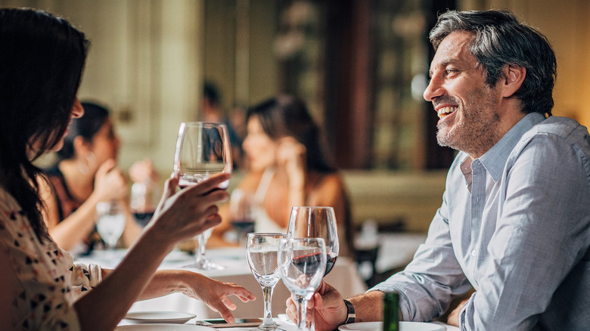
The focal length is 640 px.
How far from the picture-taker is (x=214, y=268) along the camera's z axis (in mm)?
2004

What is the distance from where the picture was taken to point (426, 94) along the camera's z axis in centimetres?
170

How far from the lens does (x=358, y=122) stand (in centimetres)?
656

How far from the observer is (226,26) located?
21.4 feet

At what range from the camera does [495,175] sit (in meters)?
1.53

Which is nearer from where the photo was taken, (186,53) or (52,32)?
(52,32)

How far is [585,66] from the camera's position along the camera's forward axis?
5695mm

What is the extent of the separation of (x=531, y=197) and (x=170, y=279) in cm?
76

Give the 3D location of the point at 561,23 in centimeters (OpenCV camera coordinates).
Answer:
(237, -126, 571)

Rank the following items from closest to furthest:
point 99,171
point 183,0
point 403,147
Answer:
point 99,171
point 183,0
point 403,147

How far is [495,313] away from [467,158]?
579 millimetres

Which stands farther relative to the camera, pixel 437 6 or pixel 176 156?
pixel 437 6

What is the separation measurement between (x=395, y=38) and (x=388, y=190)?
5.11 ft

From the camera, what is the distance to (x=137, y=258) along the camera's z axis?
99 cm

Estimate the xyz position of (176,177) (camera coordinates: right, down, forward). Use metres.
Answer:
(-0.22, 0.02, 1.17)

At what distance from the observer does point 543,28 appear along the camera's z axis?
5680 mm

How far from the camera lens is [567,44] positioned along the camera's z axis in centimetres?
570

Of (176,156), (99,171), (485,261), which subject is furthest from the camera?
(99,171)

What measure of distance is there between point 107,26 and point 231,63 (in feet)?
4.91

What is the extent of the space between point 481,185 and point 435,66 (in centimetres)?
35

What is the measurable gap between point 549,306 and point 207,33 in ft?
18.2

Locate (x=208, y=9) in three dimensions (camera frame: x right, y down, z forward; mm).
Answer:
(-869, -1567, 6434)

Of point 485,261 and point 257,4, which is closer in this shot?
point 485,261
